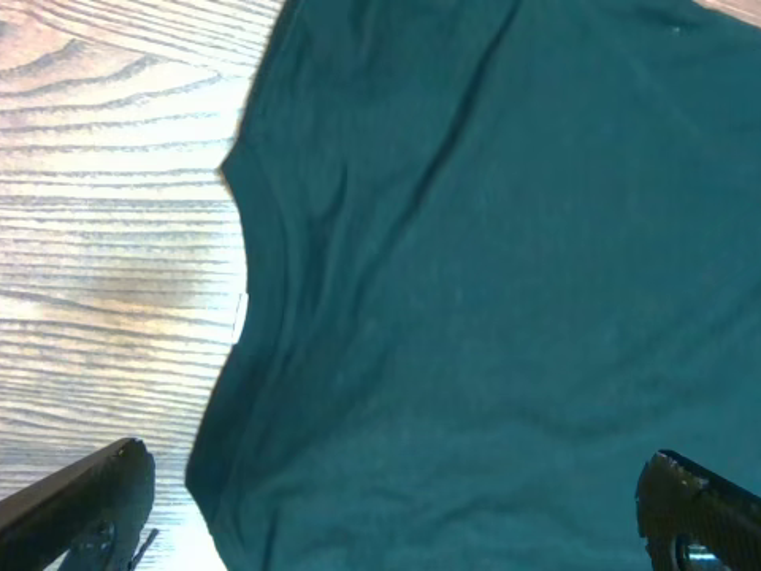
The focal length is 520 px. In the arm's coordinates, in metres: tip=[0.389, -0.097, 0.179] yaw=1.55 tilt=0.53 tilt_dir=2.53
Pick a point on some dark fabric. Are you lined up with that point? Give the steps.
Dark fabric: pixel (568, 189)
Spot straight below the gripper: (286, 343)
Error right in the image ~ 0.170 m
Error up in the image ~ 0.091 m
Image right, in the arm's axes = (cos(yaw), sin(yaw)) = (cos(1.55), sin(1.55)) = (0.021, 1.000)
Image up, in the arm's axes = (-sin(yaw), cos(yaw)) = (-1.000, 0.021)
Move = error right * image right + error up * image up = 0.170 * (0.021, 1.000) + 0.091 * (-1.000, 0.021) = (-0.087, 0.172) m
Target = tip + move = (0.389, -0.097) + (-0.087, 0.172) = (0.302, 0.075) m
Length of the move = sqrt((-0.087)**2 + 0.172**2) = 0.193 m
Lined up (within 0.02 m)? 0.193 >= 0.02, so no
